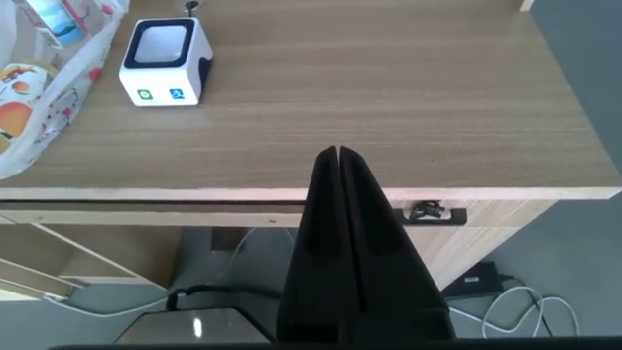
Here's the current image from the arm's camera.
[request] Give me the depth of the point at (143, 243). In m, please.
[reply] 0.958 m
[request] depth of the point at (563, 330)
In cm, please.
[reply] 99.6 cm
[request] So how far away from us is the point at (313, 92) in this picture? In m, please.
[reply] 0.483 m
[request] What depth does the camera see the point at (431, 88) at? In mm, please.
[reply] 483 mm
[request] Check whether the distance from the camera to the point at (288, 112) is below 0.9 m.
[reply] yes
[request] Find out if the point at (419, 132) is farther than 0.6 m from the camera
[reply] no
